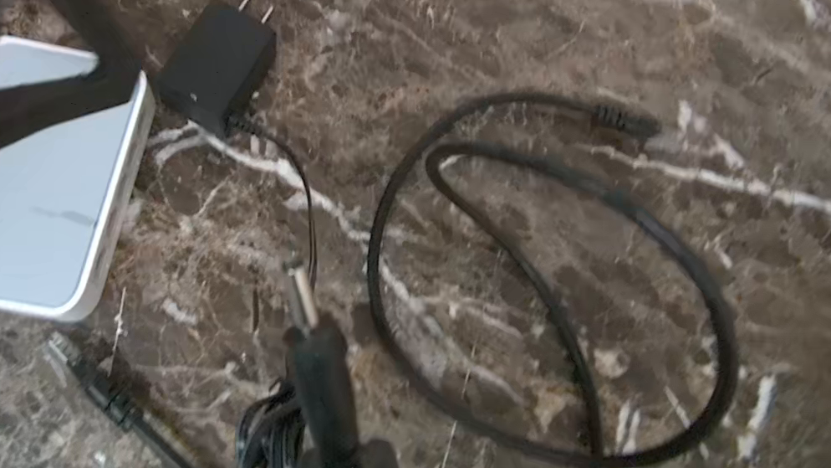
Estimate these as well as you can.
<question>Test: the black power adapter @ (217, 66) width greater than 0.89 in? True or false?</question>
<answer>True.</answer>
